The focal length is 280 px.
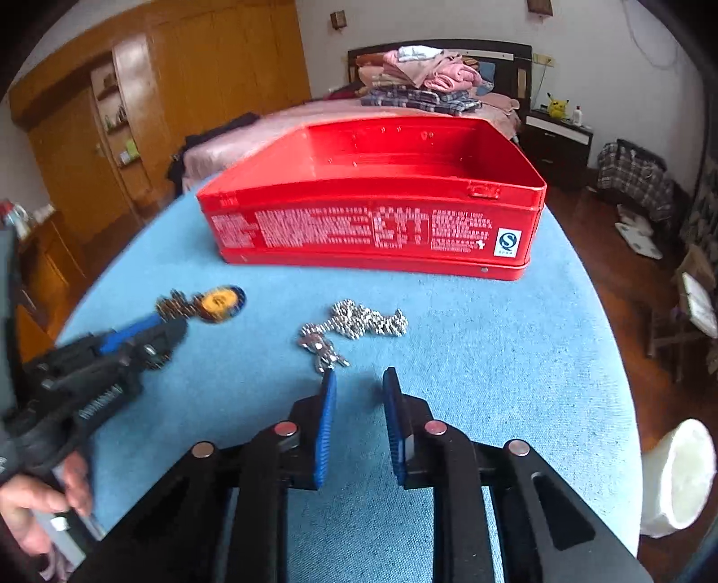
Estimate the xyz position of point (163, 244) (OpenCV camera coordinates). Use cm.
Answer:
(-25.2, -7.9, 28.3)

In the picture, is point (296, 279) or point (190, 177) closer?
point (296, 279)

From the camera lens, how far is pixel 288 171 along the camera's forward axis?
30.0 cm

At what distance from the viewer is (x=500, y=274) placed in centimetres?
16.4

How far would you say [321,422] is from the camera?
0.079 m

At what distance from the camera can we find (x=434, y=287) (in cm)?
17.2

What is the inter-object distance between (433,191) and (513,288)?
8.4cm

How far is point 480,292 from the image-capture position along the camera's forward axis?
0.534 ft

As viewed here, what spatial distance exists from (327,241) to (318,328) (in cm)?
6.0

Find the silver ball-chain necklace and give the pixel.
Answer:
(355,325)

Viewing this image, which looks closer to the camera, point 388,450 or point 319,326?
point 388,450

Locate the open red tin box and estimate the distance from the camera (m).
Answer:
[373, 215], 0.156 m

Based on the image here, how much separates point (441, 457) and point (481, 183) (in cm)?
12.8

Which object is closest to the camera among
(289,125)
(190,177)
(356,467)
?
(356,467)

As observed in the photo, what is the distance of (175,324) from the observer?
0.506ft

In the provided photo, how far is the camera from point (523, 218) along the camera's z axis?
131mm

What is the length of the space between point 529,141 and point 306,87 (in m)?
2.986

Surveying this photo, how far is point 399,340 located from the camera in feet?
0.486

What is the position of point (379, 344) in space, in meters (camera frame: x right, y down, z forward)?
(0.011, 0.021, 0.148)
